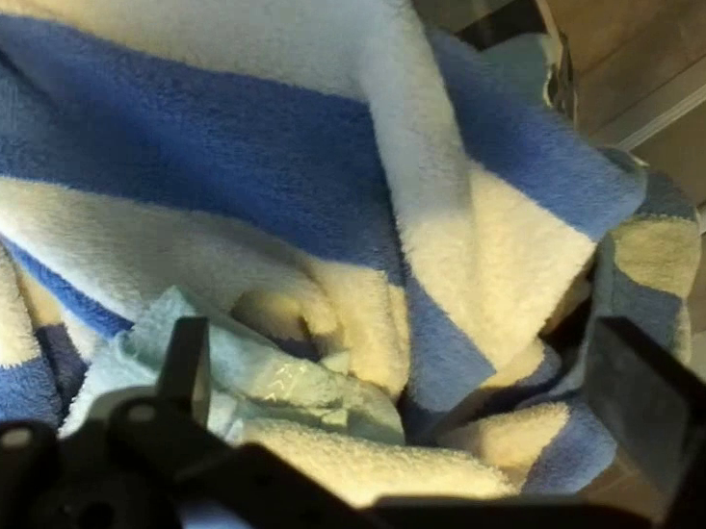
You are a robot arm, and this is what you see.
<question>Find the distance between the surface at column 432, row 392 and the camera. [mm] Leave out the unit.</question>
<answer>307</answer>
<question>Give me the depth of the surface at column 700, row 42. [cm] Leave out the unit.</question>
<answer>148.6</answer>
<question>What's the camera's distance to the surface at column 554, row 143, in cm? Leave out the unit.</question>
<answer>29.4</answer>
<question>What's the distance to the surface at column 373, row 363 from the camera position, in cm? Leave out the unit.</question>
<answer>28.5</answer>
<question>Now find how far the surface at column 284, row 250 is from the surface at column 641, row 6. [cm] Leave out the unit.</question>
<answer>135.7</answer>
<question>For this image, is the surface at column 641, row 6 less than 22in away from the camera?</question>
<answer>no</answer>
